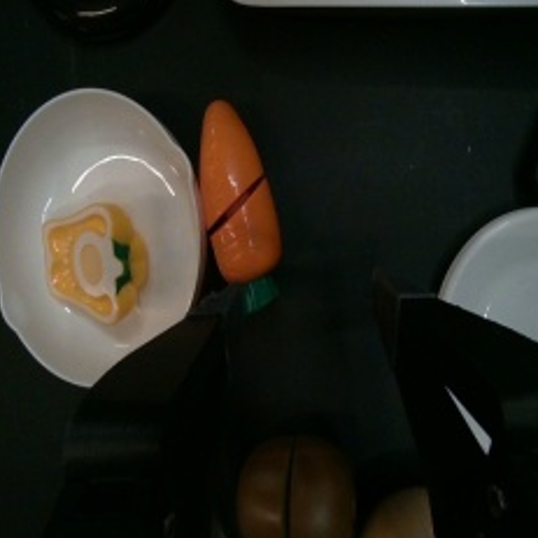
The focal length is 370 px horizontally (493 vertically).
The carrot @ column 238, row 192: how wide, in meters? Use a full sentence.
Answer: In reality, the carrot @ column 238, row 192 is 0.033m wide.
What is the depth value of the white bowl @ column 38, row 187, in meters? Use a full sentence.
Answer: From the viewpoint of this photo, the white bowl @ column 38, row 187 is 0.205m away.
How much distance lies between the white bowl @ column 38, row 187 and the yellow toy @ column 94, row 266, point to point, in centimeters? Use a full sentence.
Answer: Going straight from the white bowl @ column 38, row 187 to the yellow toy @ column 94, row 266 covers 5.2cm.
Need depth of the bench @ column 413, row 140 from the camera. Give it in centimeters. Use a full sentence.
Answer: The estimated depth of the bench @ column 413, row 140 from the camera is 20.4cm.
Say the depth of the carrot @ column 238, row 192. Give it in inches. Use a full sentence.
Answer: The carrot @ column 238, row 192 appears at a camera distance of 6.9in.
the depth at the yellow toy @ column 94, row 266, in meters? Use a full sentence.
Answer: The range from the camera to the yellow toy @ column 94, row 266 is 0.193m.
